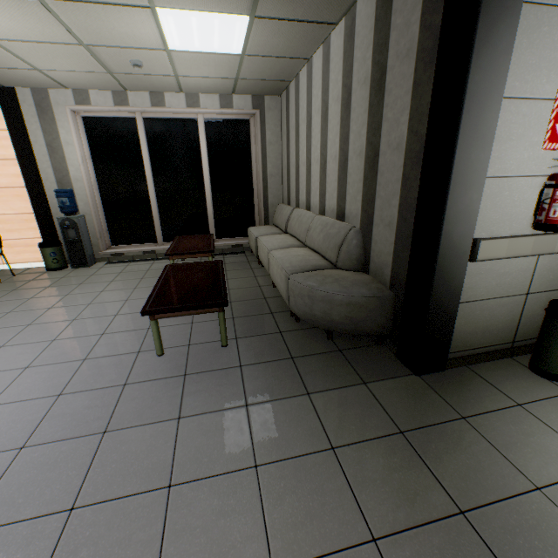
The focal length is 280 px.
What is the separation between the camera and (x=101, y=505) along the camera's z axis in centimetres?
152

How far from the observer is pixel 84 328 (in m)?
3.39

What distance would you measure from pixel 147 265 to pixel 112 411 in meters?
4.21

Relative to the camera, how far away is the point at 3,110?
5020 mm

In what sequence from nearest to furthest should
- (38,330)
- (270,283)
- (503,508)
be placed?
1. (503,508)
2. (38,330)
3. (270,283)

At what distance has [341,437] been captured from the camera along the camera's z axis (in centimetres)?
188

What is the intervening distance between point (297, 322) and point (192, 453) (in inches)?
73.8

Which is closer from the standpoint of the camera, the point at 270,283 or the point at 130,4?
the point at 130,4

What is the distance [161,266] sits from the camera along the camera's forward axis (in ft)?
19.0

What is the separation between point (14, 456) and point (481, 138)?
3.69 m

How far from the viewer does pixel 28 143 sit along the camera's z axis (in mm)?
5246

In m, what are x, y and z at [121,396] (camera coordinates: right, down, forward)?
(-1.29, 0.96, 2.29)

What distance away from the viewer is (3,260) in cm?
580

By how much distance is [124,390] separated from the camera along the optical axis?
2.36 metres

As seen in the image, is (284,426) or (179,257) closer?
(284,426)

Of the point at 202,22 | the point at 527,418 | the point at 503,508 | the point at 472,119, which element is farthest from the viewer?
the point at 202,22

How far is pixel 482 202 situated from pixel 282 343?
2.12m

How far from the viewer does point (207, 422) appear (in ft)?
6.63

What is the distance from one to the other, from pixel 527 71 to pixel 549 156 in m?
0.63

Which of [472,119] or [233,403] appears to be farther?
[233,403]

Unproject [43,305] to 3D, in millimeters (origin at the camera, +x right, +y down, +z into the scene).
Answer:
(-3424, 386, 4051)

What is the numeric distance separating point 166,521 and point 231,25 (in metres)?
4.46

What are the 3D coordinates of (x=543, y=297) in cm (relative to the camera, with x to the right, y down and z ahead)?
(238, 17, 251)
